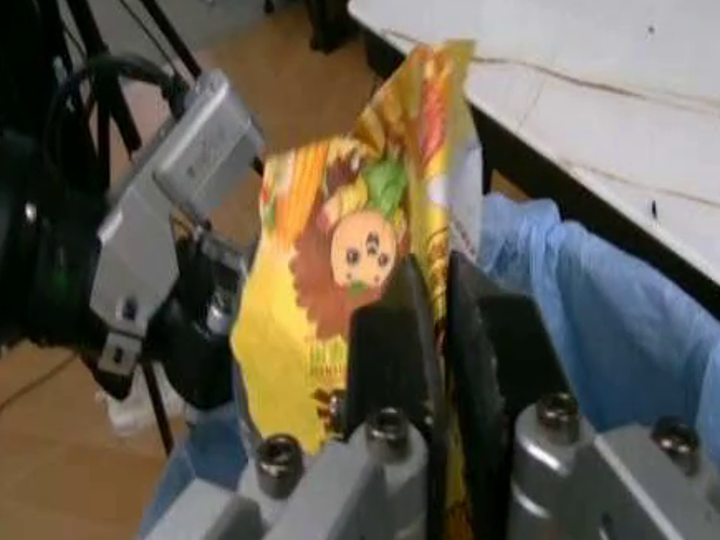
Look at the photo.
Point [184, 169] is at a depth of 21.6 centimetres.
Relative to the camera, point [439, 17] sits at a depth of 49.1 centimetres.
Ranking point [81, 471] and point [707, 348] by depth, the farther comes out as point [81, 471].
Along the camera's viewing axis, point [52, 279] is 20.5 centimetres out.
